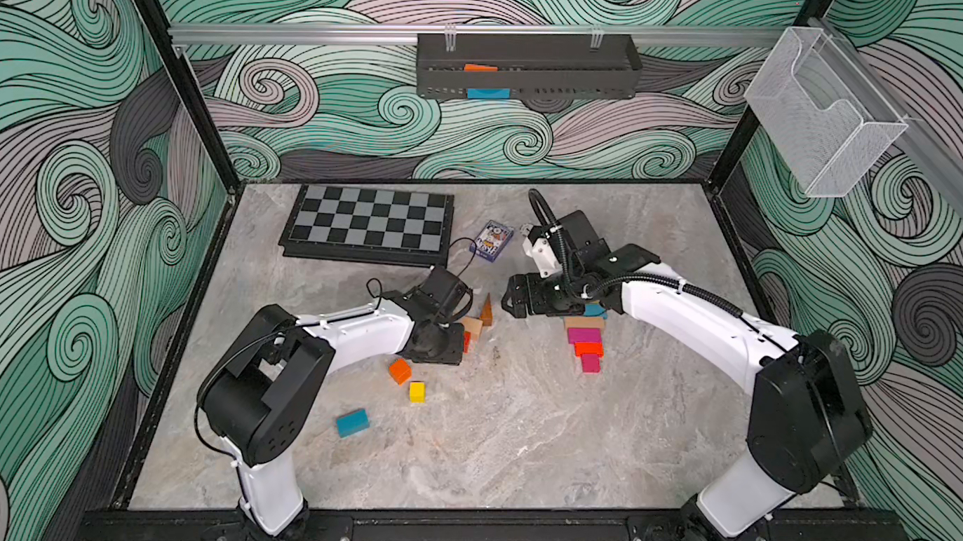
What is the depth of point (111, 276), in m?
0.842
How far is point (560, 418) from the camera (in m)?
0.875
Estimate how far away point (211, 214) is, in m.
1.198
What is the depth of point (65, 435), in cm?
74.0
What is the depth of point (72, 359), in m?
0.753
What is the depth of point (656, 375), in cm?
92.3
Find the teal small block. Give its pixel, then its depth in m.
(355, 421), 0.868 m
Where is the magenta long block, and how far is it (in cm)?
(574, 335), 96.3 cm
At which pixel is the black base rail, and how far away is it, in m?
(214, 532), 0.762 m
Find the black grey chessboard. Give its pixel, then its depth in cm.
(329, 222), 110.2 cm
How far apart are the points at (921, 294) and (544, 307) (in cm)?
54.5
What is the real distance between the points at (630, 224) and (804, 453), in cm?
74.2
